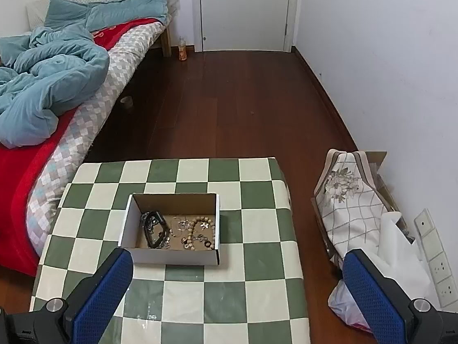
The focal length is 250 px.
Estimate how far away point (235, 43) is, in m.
2.212
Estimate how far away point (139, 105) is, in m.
1.611
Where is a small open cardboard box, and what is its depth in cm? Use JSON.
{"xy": [169, 256], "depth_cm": 42.9}
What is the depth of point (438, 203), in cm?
64.6
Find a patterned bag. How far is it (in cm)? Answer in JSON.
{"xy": [354, 211], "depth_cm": 81.0}
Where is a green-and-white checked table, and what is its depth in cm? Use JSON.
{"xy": [222, 310], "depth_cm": 40.9}
